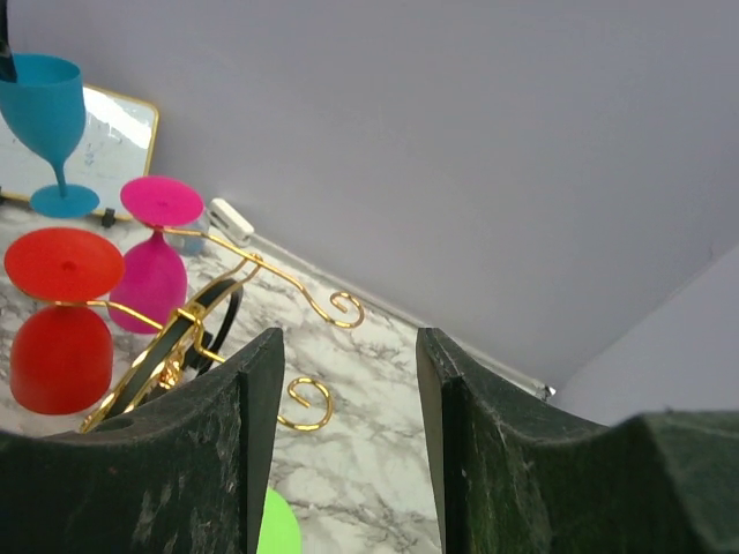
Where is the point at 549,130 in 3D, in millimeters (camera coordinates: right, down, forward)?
(260, -218, 664)

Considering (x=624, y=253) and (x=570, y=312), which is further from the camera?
(x=570, y=312)

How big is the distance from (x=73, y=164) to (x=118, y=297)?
35.3cm

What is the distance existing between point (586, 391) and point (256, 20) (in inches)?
33.66

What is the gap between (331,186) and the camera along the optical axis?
792 mm

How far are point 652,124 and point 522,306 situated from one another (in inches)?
14.39

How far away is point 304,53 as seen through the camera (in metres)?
0.67

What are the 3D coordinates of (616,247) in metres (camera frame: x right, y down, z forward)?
(0.403, -0.052, 0.745)

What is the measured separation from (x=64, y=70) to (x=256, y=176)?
0.35 meters

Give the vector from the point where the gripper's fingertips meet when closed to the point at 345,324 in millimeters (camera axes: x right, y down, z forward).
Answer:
(-37, 60, 627)

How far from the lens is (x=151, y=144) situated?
30.11 inches

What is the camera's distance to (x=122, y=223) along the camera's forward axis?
75.0 cm

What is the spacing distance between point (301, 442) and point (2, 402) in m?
0.35

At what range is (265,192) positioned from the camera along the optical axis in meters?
0.83

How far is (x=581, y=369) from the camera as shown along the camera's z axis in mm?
903

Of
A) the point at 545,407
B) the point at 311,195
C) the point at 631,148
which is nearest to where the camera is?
the point at 545,407

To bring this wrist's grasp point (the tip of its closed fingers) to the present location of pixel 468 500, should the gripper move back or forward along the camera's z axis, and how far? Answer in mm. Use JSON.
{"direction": "back", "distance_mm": 69}

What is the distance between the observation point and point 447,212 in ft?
2.54

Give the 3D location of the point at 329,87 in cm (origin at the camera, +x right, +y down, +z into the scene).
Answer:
(-6.5, -29.5, 69.5)

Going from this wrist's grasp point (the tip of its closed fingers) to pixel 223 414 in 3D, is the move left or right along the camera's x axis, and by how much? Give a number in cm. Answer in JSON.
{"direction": "left", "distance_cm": 2.1}

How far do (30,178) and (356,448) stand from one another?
628mm

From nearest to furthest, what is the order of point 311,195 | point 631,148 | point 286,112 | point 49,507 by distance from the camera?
1. point 49,507
2. point 631,148
3. point 286,112
4. point 311,195

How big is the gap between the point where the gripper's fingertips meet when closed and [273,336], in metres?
0.03

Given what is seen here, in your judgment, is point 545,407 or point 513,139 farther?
point 513,139

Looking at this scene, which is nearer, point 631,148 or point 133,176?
point 631,148

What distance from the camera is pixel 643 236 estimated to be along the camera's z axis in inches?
28.47

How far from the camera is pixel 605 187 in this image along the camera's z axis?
69.3cm
